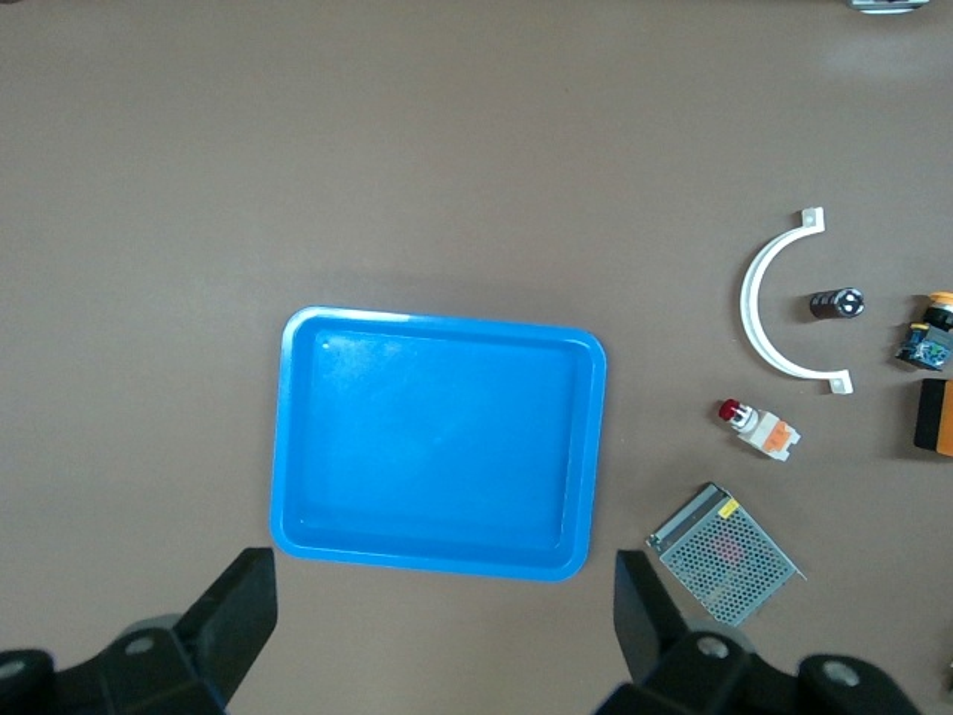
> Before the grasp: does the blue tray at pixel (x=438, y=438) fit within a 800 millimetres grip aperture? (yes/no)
Yes
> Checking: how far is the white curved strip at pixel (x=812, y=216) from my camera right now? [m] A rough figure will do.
About 0.59 metres
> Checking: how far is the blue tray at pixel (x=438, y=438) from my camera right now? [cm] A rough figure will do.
About 62 centimetres
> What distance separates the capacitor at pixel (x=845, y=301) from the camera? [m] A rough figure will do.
About 0.57 metres
